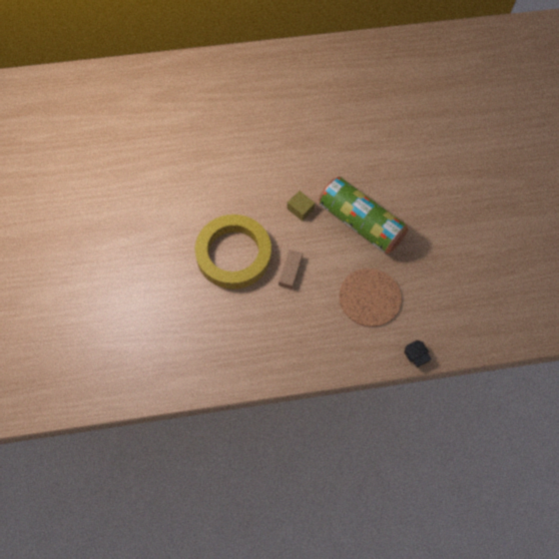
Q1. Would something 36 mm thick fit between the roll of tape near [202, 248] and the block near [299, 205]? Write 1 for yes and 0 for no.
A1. 1

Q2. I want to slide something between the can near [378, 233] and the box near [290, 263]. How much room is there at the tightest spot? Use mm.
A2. 78 mm

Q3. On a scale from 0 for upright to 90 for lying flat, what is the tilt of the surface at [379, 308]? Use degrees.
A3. 90°

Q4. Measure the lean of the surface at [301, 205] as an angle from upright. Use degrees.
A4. 89°

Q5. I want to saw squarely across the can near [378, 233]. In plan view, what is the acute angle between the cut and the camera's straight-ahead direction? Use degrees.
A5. 41°

